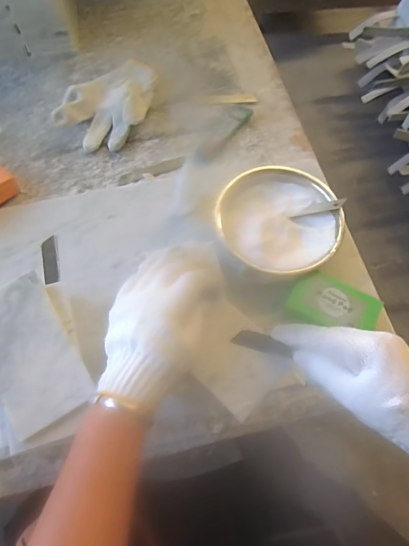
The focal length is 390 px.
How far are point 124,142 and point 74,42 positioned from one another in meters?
0.219

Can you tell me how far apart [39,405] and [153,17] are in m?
0.672

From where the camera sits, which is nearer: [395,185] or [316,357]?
[316,357]

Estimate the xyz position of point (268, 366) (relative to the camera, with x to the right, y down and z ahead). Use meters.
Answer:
(0.061, 0.088, 0.369)

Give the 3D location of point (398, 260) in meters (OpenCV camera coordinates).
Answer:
(0.723, -0.045, 1.460)

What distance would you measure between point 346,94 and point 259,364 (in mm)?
1577

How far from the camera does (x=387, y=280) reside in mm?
1465

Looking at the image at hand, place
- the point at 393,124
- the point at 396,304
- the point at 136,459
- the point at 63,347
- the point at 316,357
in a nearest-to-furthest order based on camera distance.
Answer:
the point at 136,459, the point at 316,357, the point at 63,347, the point at 396,304, the point at 393,124

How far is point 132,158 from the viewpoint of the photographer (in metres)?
0.564

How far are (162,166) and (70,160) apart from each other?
5.21 inches

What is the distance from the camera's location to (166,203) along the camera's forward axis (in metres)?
0.531

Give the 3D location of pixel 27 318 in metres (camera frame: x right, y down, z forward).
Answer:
(-0.178, 0.046, 0.394)

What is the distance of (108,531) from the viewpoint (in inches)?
10.43

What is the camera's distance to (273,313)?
0.439 metres

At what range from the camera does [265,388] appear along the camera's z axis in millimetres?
365

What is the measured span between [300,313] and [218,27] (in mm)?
555

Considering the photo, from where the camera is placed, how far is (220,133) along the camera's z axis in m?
0.580

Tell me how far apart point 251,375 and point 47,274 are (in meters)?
0.275

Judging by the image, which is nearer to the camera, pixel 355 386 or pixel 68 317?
pixel 355 386

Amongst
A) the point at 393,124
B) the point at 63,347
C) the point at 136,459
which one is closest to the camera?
the point at 136,459

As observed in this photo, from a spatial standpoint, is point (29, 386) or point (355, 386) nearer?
point (355, 386)

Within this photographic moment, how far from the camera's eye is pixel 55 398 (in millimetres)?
364

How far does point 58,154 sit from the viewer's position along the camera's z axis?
1.852ft
